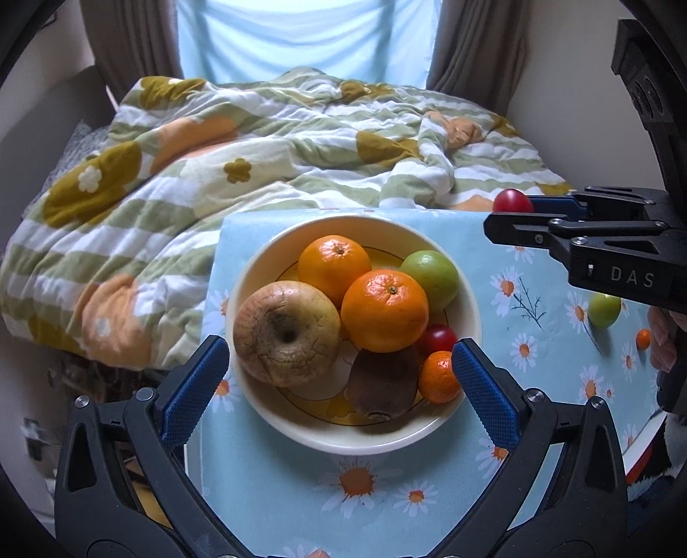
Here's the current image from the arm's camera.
Query: Looking at this image, is the bowl at (311, 413) placed to the right or the left of the green fruit at (433, 270)?
a. right
b. left
Result: b. left
Query: Is the width of the small orange fruit at (385, 307) greater than 10 cm?
a. Yes
b. No
Result: b. No
Query: To land on the bowl at (311, 413), should the small orange fruit at (385, 307) move up or down on screen?
a. down
b. up
Result: a. down
